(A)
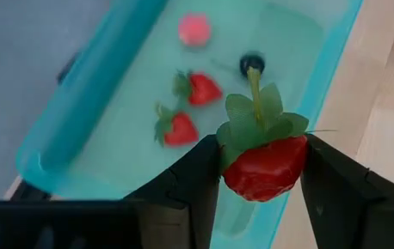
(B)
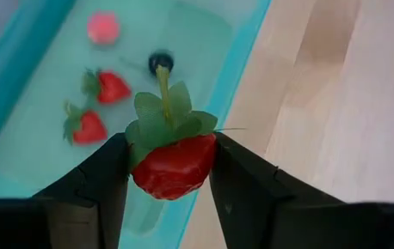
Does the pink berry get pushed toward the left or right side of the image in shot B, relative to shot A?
Left.
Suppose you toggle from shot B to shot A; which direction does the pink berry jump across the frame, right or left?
Right.
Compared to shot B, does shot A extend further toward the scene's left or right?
Left.
